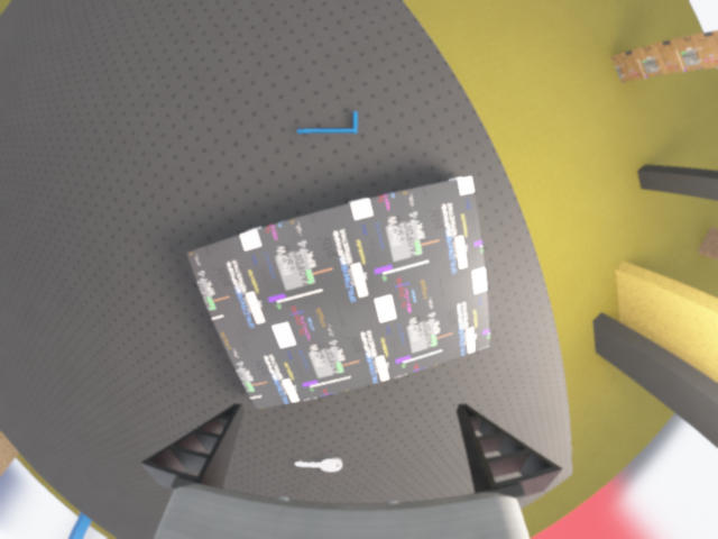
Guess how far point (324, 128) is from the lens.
It's about 18.1 centimeters away.
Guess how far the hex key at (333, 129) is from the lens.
It's about 18.1 centimeters away.
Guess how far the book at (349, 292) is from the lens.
It's about 19.9 centimeters away.
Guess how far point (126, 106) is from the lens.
It's about 15.5 centimeters away.
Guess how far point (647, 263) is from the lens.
It's about 115.9 centimeters away.
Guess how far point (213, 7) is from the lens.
It's about 14.3 centimeters away.
